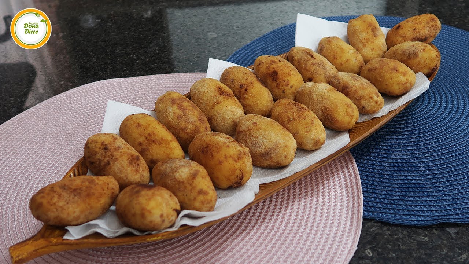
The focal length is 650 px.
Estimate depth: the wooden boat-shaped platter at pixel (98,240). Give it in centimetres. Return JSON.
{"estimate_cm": 61.7}
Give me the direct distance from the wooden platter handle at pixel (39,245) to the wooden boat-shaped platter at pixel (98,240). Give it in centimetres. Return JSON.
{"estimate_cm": 5.7}
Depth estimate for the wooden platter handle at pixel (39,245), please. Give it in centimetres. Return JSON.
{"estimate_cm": 61.7}
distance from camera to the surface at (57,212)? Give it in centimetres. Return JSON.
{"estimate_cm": 62.7}
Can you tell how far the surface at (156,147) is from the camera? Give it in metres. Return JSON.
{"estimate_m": 0.723}
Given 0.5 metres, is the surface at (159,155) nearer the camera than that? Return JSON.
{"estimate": false}
